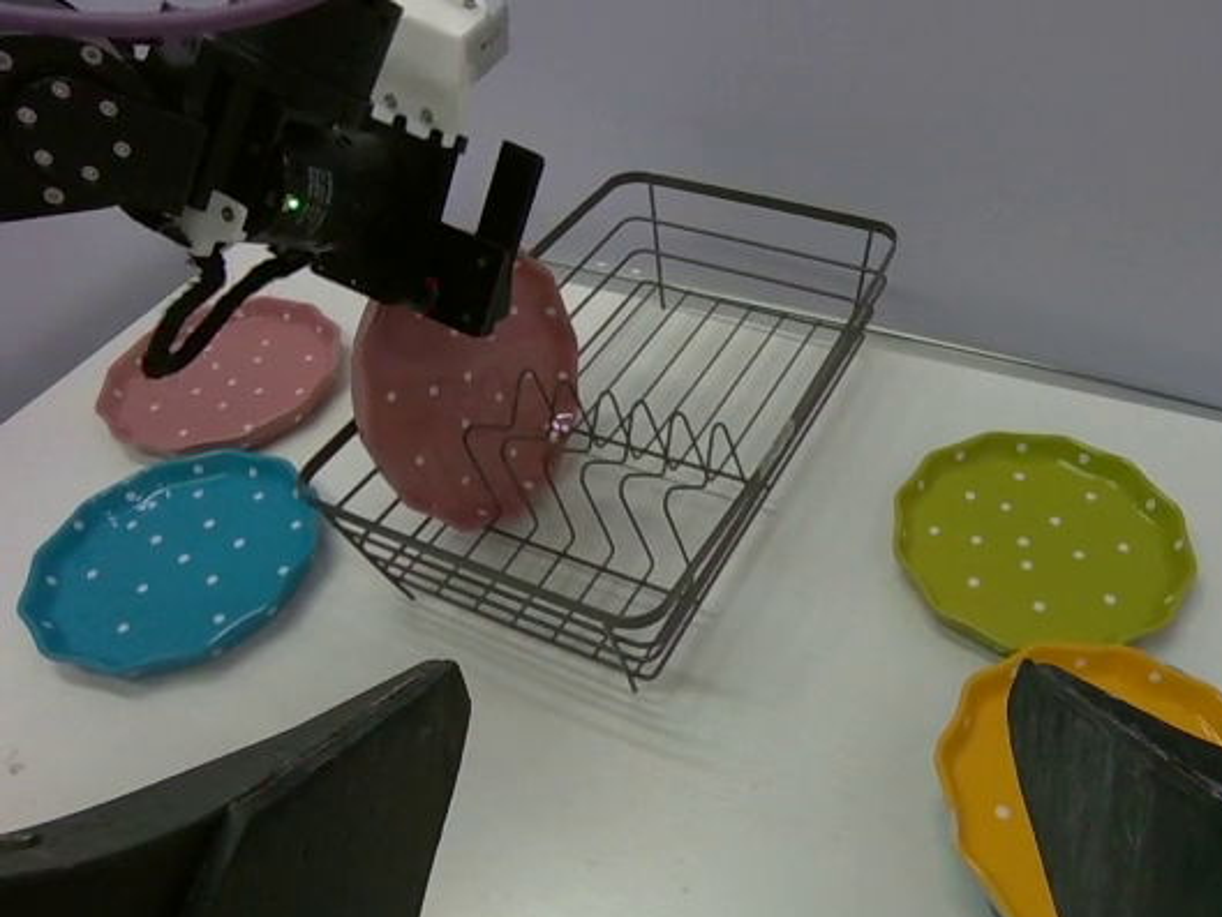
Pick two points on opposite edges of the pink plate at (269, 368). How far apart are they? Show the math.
Physical size ≈ 18.9 cm
Edge pixels: (109, 425), (337, 342)
Size in pixels = √((337 - 109)² + (425 - 342)²) = 243 px
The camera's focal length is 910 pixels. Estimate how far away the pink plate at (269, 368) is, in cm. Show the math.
Distance from the camera = focal length · physical size / size in pixels = 910 · 18.9 / 243 = 70.8 cm
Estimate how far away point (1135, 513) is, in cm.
61.7
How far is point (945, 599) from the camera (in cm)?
58.1
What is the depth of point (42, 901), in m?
0.06
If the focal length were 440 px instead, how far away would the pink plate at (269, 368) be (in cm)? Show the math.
Distance from the camera = focal length · physical size / size in pixels = 440 · 18.9 / 243 = 34.2 cm
